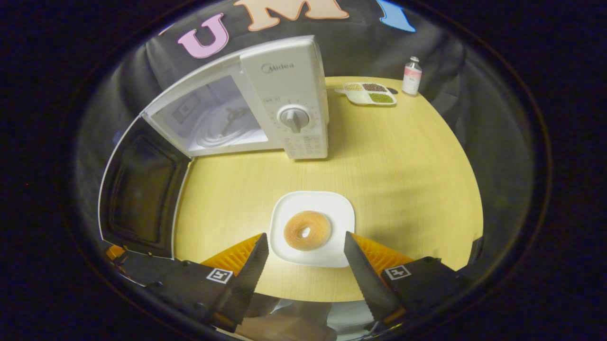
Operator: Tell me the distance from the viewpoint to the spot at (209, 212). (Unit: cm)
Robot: Around 29.3cm
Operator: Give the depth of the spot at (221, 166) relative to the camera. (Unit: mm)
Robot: Around 356mm
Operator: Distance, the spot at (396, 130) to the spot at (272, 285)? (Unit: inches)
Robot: Around 18.8in
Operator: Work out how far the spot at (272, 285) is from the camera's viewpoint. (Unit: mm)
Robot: Around 197mm
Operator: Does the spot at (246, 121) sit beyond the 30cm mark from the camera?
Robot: Yes
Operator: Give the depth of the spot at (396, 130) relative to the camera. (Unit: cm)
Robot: Around 32.3cm
